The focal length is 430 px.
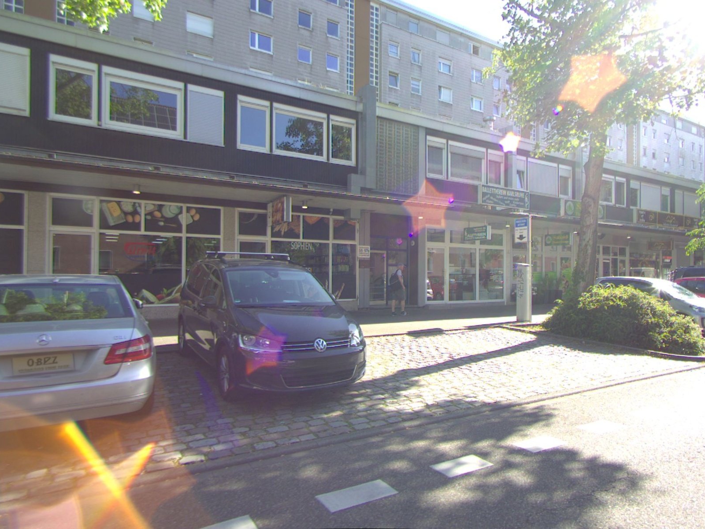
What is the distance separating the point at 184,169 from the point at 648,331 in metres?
12.3

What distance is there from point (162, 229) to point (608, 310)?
11561mm

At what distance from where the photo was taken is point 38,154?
9045mm

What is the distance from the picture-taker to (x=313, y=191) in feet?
40.8

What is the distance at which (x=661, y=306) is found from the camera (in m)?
9.48

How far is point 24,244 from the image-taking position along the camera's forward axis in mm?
10724

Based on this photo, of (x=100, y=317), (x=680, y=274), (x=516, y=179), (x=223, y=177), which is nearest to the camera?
(x=100, y=317)

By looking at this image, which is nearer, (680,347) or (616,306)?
(680,347)

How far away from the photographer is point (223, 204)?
42.5ft

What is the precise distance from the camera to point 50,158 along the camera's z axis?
923 centimetres

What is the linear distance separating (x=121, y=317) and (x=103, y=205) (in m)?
8.81

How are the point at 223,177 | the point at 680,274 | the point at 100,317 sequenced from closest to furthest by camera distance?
the point at 100,317
the point at 223,177
the point at 680,274

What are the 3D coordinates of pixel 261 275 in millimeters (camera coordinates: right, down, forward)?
(-1874, 210, 8989)

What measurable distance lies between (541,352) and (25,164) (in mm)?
11508

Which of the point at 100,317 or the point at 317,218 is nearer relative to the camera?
the point at 100,317

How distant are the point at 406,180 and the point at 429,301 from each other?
4512 mm

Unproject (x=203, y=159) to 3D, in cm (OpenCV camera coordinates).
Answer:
(-432, -292, 1276)

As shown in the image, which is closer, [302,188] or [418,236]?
[302,188]

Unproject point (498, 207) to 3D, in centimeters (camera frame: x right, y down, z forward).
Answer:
(531, -198, 1559)

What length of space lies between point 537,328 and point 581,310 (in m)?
1.14

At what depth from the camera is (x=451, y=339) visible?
9.40 meters

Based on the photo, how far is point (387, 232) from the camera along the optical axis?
16628 millimetres

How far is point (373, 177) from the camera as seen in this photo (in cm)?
1578
